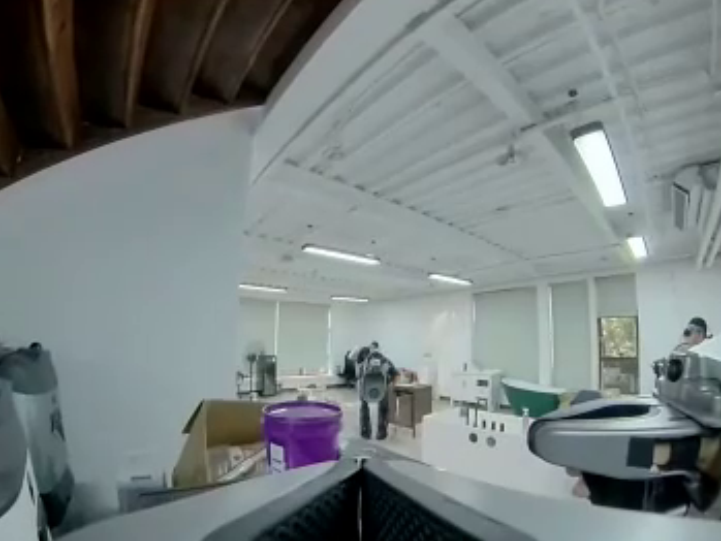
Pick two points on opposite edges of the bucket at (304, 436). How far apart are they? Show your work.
Real size ≈ 14.6 cm
Edges: (263, 436), (339, 436)
Size in the image = 339 - 263 = 76 px
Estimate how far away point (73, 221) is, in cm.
104.1
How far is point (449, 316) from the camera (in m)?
6.226
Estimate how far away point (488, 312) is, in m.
6.004
